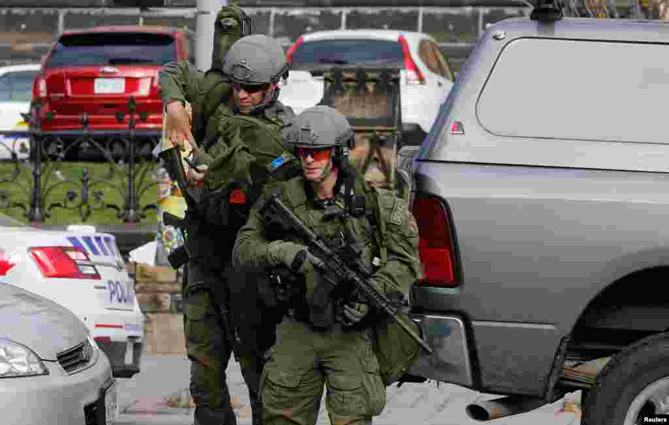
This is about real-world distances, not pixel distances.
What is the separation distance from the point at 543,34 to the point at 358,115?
18287mm

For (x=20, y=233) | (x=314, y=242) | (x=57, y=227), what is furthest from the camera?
(x=57, y=227)

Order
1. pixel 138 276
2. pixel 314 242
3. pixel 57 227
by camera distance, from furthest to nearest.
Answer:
1. pixel 57 227
2. pixel 138 276
3. pixel 314 242

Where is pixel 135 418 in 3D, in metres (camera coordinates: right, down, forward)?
(-1.20, 1.24, 18.36)

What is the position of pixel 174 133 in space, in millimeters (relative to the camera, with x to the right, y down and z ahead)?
(-746, -366, 14180)

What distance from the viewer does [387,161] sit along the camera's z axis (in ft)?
98.7

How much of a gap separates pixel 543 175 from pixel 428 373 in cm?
97

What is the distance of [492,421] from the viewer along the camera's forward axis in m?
18.1

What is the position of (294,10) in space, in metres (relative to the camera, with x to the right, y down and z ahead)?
(-0.78, -3.97, 59.87)

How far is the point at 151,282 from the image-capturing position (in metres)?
23.5

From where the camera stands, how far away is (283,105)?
1419 centimetres

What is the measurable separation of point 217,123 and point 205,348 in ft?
3.57

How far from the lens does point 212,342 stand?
14.5 meters

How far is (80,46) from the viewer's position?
35562 millimetres

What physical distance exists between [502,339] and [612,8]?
492 cm

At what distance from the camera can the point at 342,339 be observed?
1234 cm

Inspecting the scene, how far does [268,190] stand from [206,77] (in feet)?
6.75

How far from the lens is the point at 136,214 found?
28.9 m

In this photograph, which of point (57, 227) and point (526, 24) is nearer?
point (526, 24)

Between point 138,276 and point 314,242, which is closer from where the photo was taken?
point 314,242

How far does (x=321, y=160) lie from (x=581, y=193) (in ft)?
3.70

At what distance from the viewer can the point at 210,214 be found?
14055 millimetres

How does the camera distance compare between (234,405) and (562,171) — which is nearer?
(562,171)
